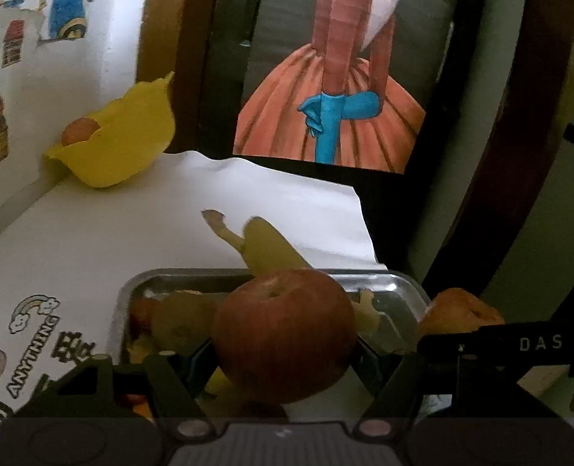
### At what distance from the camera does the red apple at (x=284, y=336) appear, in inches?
About 4.4 in

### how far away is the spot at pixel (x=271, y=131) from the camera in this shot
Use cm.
About 82.5 cm

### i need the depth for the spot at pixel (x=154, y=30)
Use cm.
About 43.9 cm

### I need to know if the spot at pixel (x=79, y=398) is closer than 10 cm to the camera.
Yes

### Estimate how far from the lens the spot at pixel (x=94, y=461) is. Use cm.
About 3.8 cm

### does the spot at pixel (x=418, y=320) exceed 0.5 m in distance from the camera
No

